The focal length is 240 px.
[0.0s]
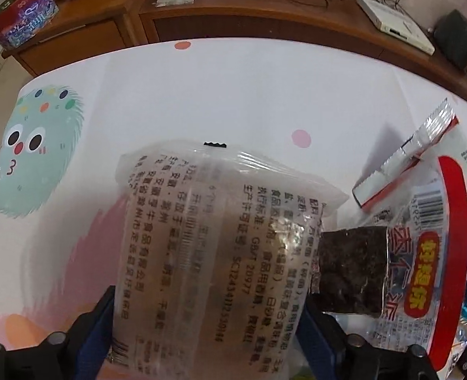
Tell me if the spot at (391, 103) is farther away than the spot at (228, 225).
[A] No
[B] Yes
B
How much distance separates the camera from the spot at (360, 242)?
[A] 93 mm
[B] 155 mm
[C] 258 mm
A
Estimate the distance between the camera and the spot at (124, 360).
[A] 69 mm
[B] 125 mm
A
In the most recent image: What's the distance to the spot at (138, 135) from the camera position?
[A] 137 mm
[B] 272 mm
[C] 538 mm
A
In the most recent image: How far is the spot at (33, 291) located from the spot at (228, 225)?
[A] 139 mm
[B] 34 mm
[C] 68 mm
A
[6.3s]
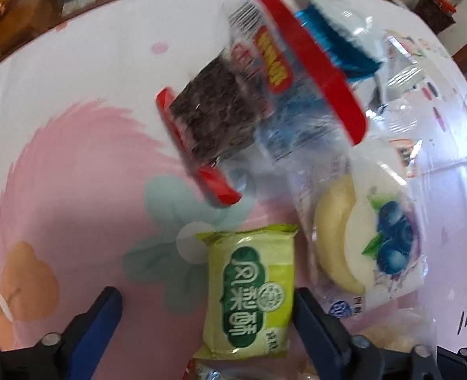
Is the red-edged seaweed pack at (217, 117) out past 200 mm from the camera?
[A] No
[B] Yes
A
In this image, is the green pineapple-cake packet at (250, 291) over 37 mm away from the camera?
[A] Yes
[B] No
A
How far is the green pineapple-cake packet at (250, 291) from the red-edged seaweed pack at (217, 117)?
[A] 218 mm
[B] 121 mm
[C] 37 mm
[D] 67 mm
D
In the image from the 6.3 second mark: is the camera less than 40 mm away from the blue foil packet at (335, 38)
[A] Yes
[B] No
B
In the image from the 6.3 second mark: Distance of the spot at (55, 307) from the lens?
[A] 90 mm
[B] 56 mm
A
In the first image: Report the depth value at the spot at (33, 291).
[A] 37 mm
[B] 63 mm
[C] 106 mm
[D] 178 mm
C
